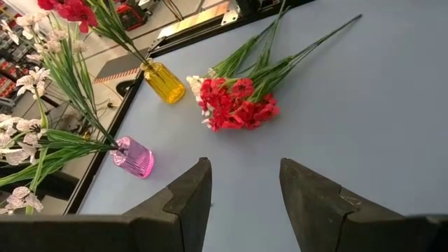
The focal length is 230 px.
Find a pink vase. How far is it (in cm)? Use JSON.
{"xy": [133, 157], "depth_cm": 43.9}
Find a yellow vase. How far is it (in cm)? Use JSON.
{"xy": [164, 81], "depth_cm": 52.7}
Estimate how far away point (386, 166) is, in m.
0.27
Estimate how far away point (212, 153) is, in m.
0.41
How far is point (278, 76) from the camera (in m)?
0.42
